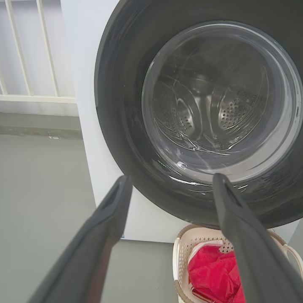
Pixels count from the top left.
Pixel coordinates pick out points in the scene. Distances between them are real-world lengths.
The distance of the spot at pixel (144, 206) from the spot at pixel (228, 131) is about 30.6 centimeters.
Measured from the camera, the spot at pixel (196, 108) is 47.1 centimeters away.
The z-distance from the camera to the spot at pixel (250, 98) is 42.9 centimeters.
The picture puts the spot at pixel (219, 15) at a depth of 33.0 centimeters.
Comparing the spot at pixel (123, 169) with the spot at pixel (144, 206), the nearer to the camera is the spot at pixel (123, 169).
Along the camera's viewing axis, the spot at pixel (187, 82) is 44.3 centimeters out.
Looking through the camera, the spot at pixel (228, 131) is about 47.7 centimeters away.
